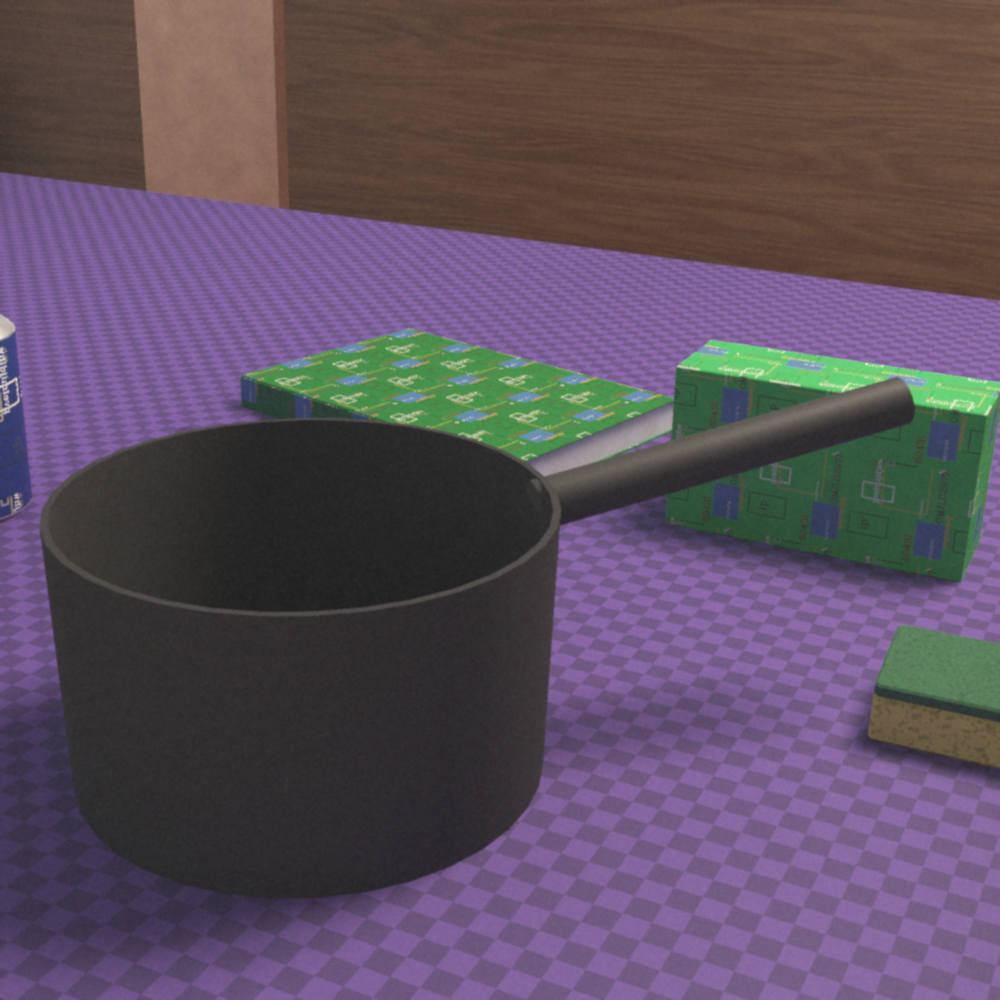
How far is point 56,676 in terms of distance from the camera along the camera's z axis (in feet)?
2.237

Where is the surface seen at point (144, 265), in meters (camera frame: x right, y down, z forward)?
(-0.339, -0.224, 1.422)

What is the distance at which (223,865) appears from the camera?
1.747 feet

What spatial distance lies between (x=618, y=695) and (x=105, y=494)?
0.800ft

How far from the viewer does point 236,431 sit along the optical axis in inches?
26.14

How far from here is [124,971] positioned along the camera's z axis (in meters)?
0.498

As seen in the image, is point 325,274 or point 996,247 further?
point 996,247

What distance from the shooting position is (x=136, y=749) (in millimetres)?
527

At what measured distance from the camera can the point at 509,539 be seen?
64.4cm

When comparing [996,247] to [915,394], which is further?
[996,247]

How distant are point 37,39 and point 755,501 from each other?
143.53 inches

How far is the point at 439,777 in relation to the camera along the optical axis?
536 millimetres

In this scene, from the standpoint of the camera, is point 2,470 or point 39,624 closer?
point 39,624

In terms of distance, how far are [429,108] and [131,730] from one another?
3173 mm

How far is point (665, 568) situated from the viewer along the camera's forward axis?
80.8 centimetres

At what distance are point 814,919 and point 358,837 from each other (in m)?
0.166

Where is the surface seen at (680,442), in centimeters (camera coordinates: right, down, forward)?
(7.6, -2.4, 62.4)
